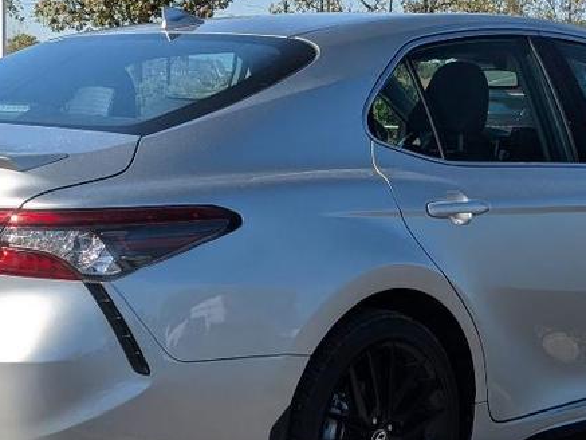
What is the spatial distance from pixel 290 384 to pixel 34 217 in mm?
789

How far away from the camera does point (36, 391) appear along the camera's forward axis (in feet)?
9.82

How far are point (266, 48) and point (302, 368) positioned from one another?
3.42 feet

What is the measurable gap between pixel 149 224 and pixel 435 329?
1.11 m

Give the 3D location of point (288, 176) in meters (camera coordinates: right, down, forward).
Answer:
(-0.01, -0.12, 3.46)

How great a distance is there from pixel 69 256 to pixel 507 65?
6.37ft

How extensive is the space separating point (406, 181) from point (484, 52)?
78cm

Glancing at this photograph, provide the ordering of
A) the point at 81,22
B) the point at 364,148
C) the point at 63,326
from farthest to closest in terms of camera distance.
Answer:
the point at 81,22 → the point at 364,148 → the point at 63,326

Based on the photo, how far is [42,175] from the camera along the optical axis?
122 inches

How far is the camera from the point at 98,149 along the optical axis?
10.7ft

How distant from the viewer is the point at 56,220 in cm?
304

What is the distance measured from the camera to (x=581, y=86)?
4570 mm

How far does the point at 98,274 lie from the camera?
3041 millimetres

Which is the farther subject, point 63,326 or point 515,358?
point 515,358

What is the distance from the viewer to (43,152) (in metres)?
3.23

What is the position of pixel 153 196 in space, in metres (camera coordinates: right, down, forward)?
(-0.34, -0.06, 3.17)

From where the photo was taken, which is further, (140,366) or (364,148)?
(364,148)

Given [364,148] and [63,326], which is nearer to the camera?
[63,326]

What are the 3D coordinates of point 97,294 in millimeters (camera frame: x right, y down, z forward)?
(-453, 172, 3031)

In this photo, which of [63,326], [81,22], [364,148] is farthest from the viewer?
[81,22]

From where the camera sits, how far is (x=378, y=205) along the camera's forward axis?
364 cm

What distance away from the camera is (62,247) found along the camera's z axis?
3.03 meters

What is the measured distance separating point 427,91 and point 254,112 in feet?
2.41
